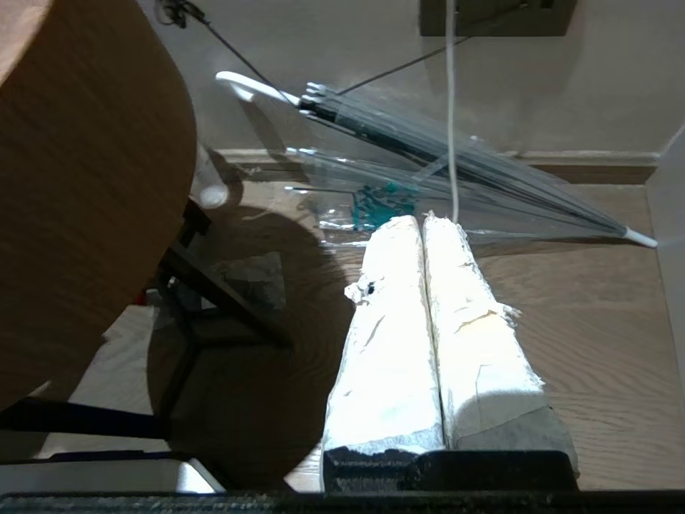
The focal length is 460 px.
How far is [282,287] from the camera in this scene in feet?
2.61

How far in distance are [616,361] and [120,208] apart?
699 mm

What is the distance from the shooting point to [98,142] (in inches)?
10.51

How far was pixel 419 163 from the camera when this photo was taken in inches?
27.23

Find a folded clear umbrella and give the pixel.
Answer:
(486,178)

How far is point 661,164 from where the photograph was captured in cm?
71.2

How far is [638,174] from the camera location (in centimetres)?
75.5

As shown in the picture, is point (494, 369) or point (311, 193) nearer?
point (494, 369)

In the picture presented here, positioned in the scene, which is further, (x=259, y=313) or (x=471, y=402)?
(x=259, y=313)

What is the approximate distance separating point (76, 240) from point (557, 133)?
677mm

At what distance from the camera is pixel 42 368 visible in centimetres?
30.2

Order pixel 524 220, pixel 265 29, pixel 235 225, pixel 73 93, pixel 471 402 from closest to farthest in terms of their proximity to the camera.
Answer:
pixel 471 402 → pixel 73 93 → pixel 265 29 → pixel 524 220 → pixel 235 225

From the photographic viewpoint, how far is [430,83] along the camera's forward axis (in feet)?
2.07

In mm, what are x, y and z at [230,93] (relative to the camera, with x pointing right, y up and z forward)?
(-165, 241, 697)

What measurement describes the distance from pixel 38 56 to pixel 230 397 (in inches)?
23.75

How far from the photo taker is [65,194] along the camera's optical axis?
255 mm

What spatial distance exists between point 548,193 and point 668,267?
229mm

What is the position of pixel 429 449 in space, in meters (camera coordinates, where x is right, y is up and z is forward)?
(0.013, -0.028, 0.066)
